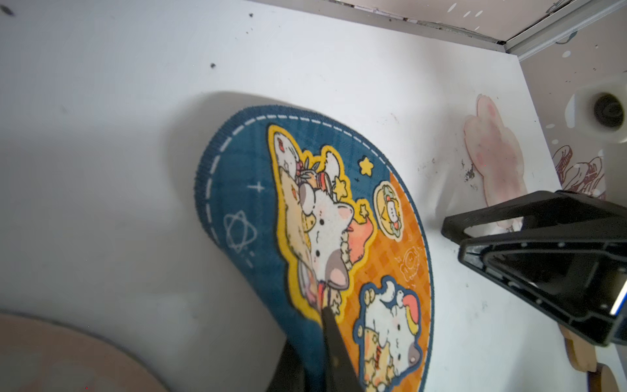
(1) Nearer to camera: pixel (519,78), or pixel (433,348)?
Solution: Pixel (433,348)
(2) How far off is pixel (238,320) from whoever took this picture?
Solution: 9.0 cm
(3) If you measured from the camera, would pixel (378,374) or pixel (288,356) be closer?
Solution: Pixel (288,356)
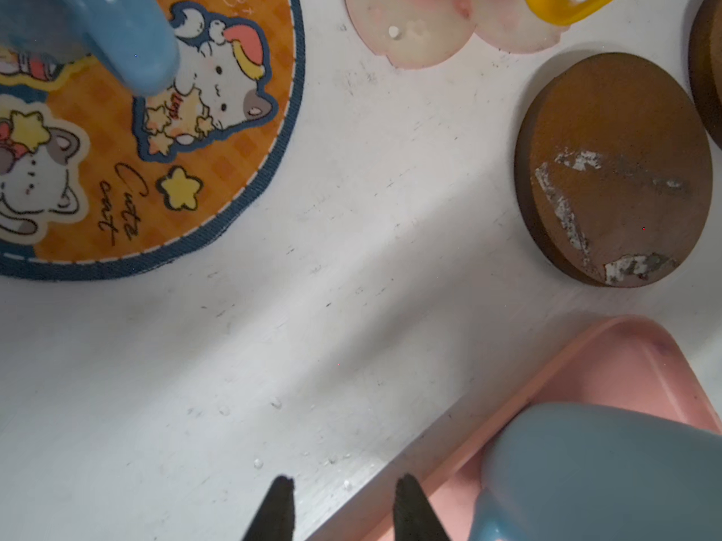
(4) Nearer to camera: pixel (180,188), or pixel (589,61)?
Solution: Pixel (180,188)
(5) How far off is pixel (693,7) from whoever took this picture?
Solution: 22.5 cm
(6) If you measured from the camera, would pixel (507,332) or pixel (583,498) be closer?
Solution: Pixel (583,498)
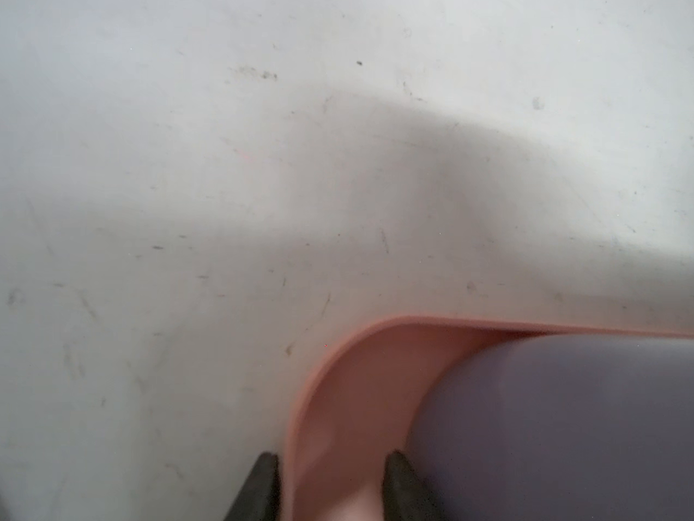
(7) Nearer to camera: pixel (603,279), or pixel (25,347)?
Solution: Pixel (25,347)
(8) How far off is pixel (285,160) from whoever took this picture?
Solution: 10.6 cm
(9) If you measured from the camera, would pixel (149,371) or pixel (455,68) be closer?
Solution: Pixel (149,371)
